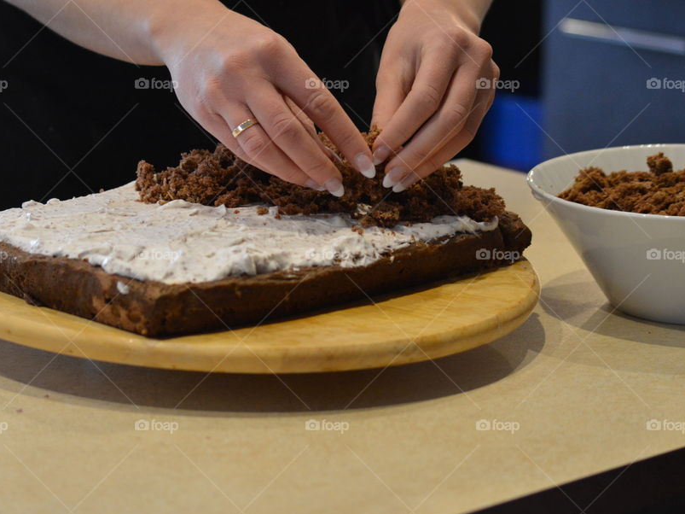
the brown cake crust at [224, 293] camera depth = 76.3cm
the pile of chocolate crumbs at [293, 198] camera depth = 88.6cm
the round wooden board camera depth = 74.7cm
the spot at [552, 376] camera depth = 79.7cm
